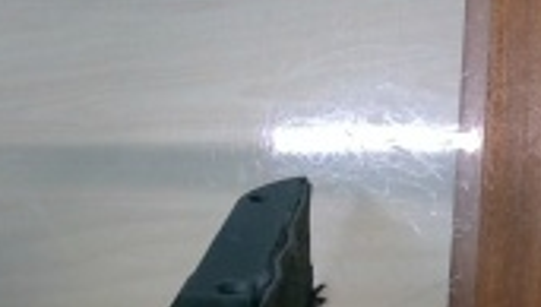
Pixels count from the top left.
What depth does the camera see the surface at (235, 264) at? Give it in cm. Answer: around 8.0 cm
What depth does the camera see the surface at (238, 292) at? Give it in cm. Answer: around 7.5 cm
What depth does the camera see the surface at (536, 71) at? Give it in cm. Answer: around 9.0 cm
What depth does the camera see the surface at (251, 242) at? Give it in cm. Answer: around 8.5 cm
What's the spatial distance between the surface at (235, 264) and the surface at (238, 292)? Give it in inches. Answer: around 0.2 in
